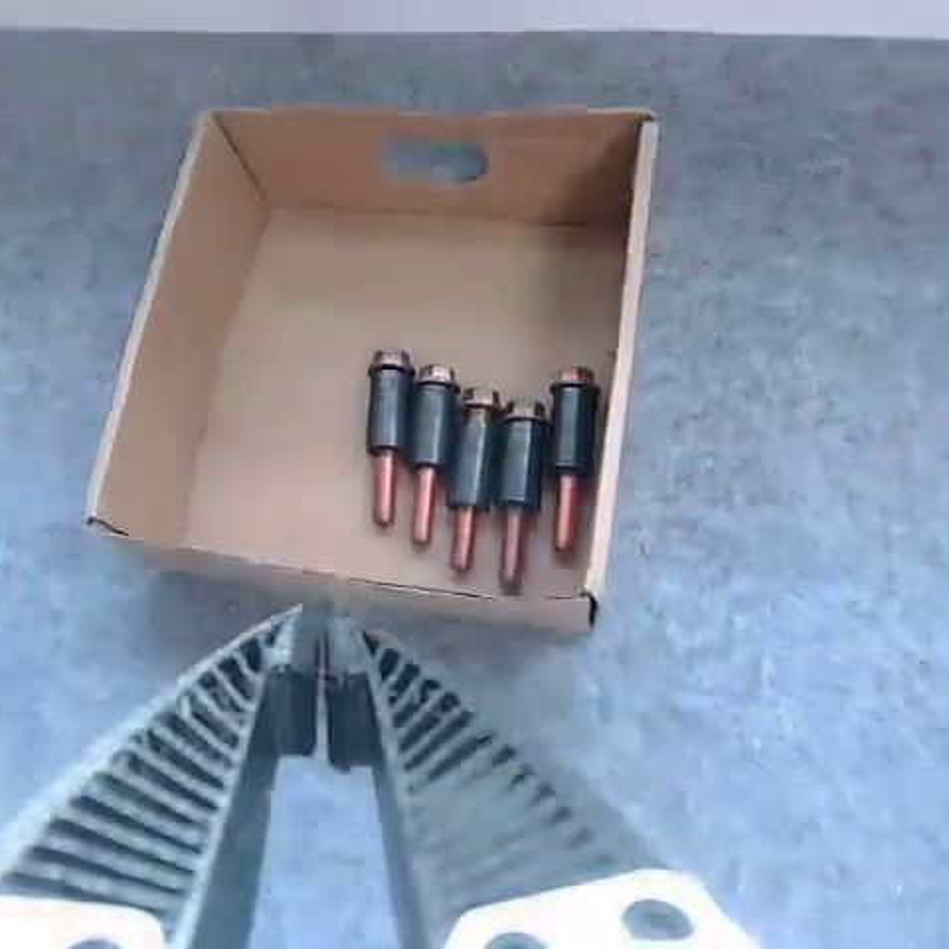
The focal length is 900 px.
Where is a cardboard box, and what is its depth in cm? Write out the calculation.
Location: (155, 396)
Edges: (339, 597), (401, 113)
Apparent size = √((401 - 339)² + (597 - 113)²) = 488 px
Actual size ≈ 19.6 cm
Distance from the camera = focal length × actual size / apparent size = 900 × 19.6 / 488 = 36.1 cm
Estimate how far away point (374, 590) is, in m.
0.334
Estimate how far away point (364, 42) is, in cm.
47.0
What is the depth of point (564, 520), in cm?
34.8
